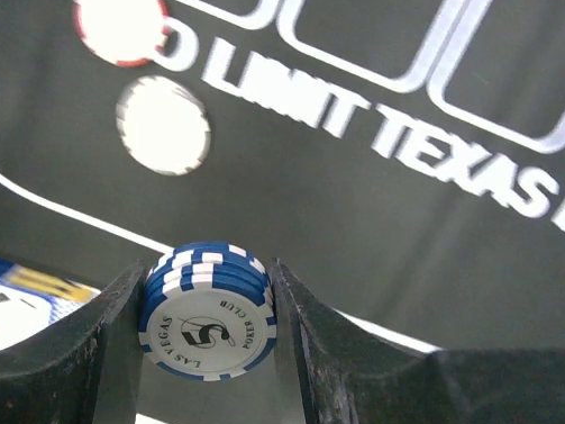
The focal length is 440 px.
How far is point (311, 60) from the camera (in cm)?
21.2
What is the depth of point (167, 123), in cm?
21.4
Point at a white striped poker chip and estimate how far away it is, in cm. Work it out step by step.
Position in the image: (119, 12)
Edges: (74, 17), (165, 17)
Span in the image = 165 - 74 = 91 px
Physical span: about 4.4 cm
Depth = focal length * physical span / span in the image = 440 * 4.4 / 91 = 21.3 cm
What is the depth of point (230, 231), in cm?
24.5
